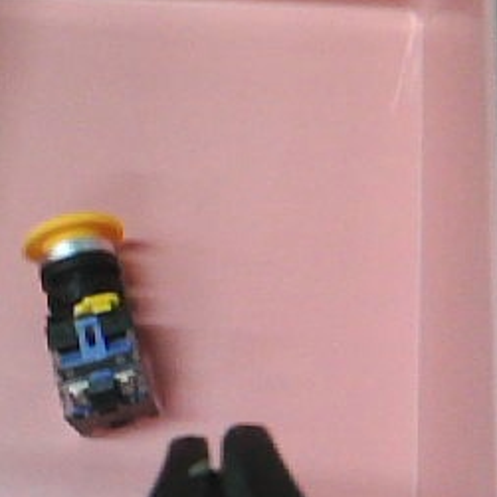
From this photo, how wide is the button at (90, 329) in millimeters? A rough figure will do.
31 mm
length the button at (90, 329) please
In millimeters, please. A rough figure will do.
79 mm
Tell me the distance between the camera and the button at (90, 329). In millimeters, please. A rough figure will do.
333 mm
